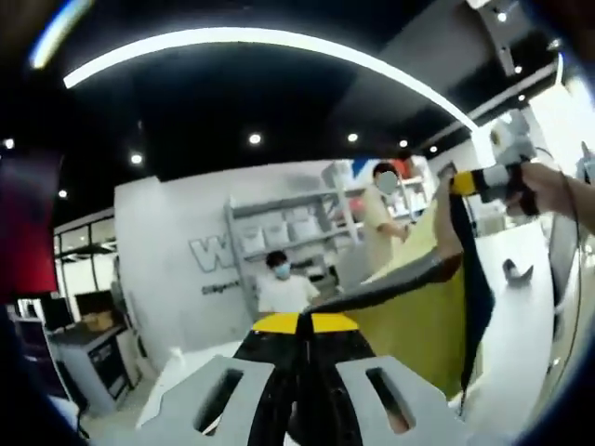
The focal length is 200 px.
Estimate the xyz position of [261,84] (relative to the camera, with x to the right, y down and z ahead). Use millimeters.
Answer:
(-437, -1511, 1728)

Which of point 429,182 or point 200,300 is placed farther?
point 429,182

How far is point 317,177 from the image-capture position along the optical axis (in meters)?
3.531

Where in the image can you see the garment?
[418, 311]

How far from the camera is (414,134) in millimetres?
3508

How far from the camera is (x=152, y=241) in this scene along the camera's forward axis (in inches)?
82.11

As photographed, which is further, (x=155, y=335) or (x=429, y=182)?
(x=429, y=182)

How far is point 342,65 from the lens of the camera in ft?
5.567

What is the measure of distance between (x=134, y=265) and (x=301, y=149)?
3.113 m

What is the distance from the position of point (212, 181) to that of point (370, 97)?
2.662m

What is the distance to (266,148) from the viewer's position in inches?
112.04

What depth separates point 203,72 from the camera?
1.304m

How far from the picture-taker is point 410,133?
345.8cm

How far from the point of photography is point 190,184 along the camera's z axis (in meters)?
2.555

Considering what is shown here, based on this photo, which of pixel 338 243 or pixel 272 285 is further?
pixel 338 243

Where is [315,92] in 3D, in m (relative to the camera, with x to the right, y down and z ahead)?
(0.169, -1.628, 2.071)

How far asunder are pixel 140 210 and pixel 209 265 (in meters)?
1.284

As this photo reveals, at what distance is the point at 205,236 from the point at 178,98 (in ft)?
6.022
